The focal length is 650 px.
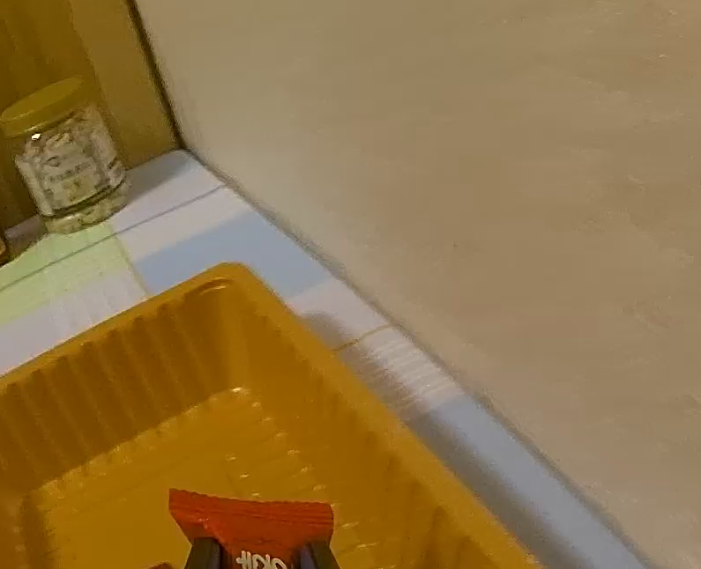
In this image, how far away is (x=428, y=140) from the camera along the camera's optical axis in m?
0.288

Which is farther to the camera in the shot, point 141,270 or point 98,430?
point 141,270

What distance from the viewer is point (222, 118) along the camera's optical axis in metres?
0.570

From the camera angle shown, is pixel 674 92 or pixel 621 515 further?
pixel 621 515

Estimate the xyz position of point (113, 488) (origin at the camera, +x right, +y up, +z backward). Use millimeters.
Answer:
(-129, -110, -331)

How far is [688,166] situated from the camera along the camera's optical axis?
0.541 ft

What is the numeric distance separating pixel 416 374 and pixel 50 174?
1.385 feet

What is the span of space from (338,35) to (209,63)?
247 millimetres

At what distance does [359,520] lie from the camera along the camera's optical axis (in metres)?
0.280

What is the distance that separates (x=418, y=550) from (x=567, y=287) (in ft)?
0.375

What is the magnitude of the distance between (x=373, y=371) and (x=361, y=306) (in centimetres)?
6.4

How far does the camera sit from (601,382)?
24.0 cm

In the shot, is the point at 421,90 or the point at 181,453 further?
the point at 181,453

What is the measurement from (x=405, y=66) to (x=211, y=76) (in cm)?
30.8

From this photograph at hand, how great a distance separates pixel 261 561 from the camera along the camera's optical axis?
0.126 meters

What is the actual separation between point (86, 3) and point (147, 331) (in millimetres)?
462

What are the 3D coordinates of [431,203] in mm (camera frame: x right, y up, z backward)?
(38, 38, -309)

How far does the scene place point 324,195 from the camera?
431mm

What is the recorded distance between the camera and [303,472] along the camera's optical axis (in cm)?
31.9

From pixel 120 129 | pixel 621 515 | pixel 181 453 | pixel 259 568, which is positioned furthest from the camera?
pixel 120 129

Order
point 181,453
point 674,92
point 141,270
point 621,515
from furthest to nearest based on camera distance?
point 141,270 → point 181,453 → point 621,515 → point 674,92

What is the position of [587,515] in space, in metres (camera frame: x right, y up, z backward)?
(0.109, -0.098, -0.269)

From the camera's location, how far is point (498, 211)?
0.262 m
